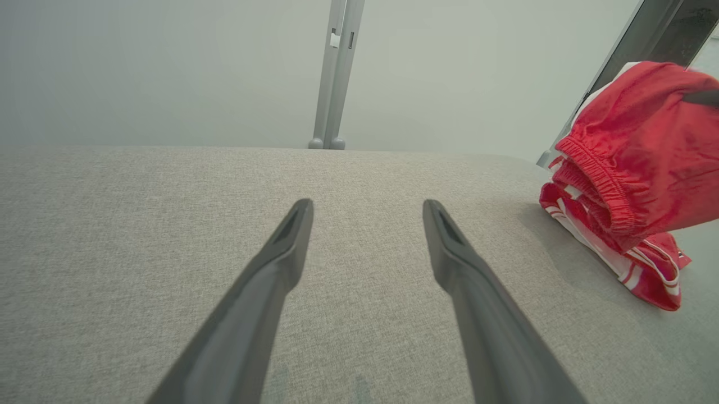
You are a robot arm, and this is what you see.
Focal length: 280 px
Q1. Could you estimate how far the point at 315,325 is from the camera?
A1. 17.9 centimetres

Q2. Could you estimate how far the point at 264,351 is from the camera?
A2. 6.4 centimetres

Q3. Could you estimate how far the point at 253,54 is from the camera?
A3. 56.0 centimetres

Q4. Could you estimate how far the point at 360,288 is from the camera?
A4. 20.8 centimetres

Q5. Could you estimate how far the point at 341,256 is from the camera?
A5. 23.0 centimetres

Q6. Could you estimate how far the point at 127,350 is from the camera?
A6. 14.4 centimetres

